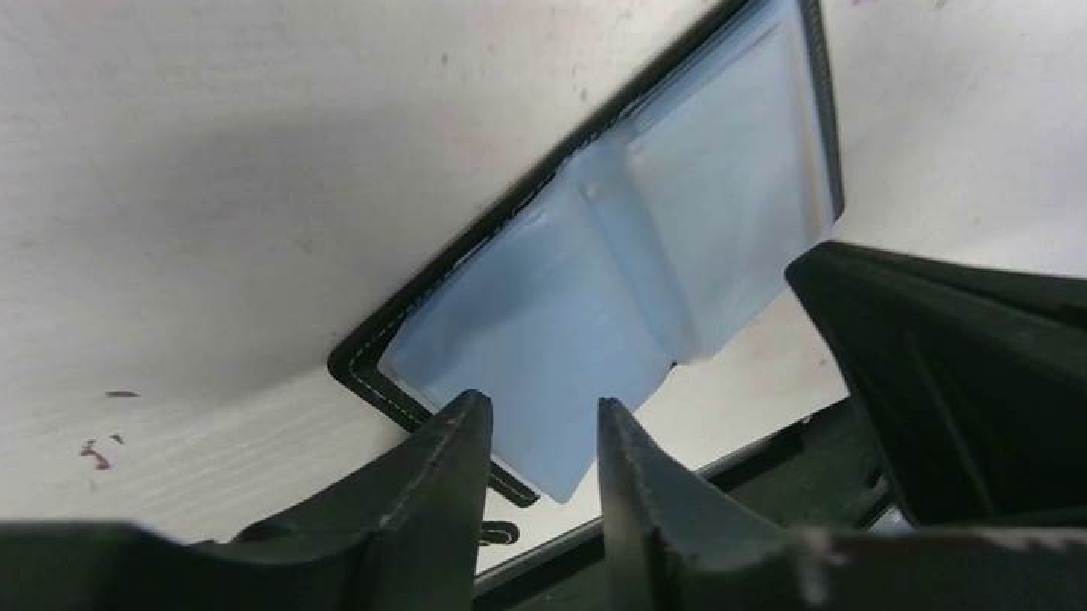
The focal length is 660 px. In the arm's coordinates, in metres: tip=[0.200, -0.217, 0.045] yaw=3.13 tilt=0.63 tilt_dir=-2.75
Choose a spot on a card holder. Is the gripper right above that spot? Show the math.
Card holder: pixel (622, 271)
Spot straight below the gripper: (484, 346)
Gap right in the picture ≈ 0.044 m
Gap up in the picture ≈ 0.007 m
Picture right, in the arm's axes = (cos(yaw), sin(yaw)) = (cos(3.13), sin(3.13)) = (-1.000, 0.012)
Picture up, in the arm's axes = (-sin(yaw), cos(yaw)) = (-0.012, -1.000)
Move = gap right × picture right + gap up × picture up = 0.044 × (-1.000, 0.012) + 0.007 × (-0.012, -1.000) = (-0.044, -0.006) m
Target = tip + move = (0.200, -0.217) + (-0.044, -0.006) = (0.156, -0.223) m
Distance to move = √((-0.044)² + (-0.006)²) = 0.044 m
Lined up (within 0.02 m)? 0.044 ≥ 0.02, so no
